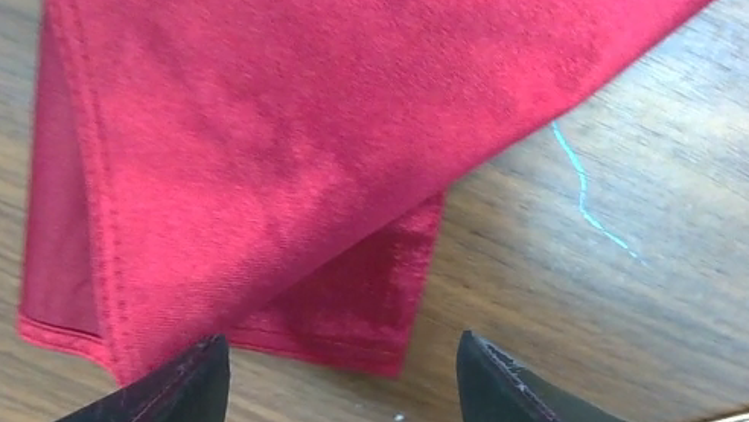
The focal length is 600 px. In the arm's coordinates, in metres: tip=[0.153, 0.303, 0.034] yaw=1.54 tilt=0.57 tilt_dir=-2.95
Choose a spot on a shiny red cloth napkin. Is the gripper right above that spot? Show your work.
Shiny red cloth napkin: pixel (271, 79)
Spot straight below the gripper: (353, 315)
Gap right in the picture ≈ -0.020 m
Gap up in the picture ≈ 0.063 m
Picture right, in the arm's axes = (cos(yaw), sin(yaw)) = (cos(1.54), sin(1.54)) = (0.031, 1.000)
Picture up, in the arm's axes = (-sin(yaw), cos(yaw)) = (-1.000, 0.031)
Move = gap right * picture right + gap up * picture up = -0.020 * (0.031, 1.000) + 0.063 * (-1.000, 0.031) = (-0.064, -0.018) m
New position = tip + move = (0.153, 0.303) + (-0.064, -0.018) = (0.089, 0.285) m
Length of the move = sqrt((-0.064)^2 + (-0.018)^2) = 0.066 m
Lined up (within 0.02 m)? 0.066 >= 0.02, so no
